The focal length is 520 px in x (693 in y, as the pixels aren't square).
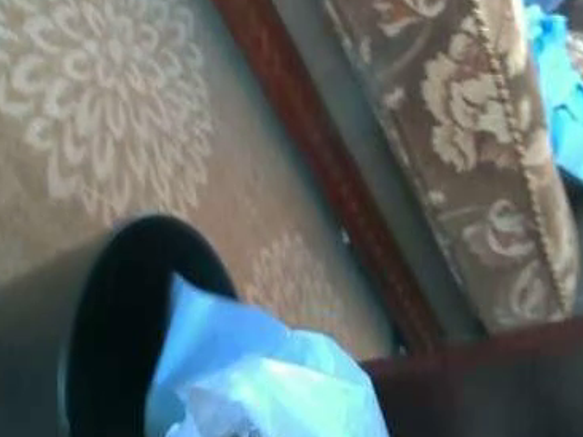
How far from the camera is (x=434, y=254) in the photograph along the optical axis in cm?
118.6

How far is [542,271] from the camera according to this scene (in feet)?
3.59

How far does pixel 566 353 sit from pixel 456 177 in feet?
1.04

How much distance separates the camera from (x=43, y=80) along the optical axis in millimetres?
641

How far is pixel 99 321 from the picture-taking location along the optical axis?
498 mm

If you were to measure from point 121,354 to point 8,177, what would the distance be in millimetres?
220

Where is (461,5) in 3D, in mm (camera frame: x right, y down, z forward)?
(232, -220, 790)

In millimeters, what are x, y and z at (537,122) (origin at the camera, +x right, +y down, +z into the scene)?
(408, -118, 956)

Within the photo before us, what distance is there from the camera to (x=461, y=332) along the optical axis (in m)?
1.32

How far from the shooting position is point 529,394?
27.71 inches

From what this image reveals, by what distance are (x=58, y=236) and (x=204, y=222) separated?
0.956 feet

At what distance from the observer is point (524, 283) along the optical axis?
110.2 centimetres

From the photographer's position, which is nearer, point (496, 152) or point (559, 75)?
point (496, 152)

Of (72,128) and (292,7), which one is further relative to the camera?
(292,7)

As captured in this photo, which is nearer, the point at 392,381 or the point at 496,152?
the point at 392,381

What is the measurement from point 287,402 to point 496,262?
0.93 metres

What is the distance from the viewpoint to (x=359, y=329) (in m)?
1.31
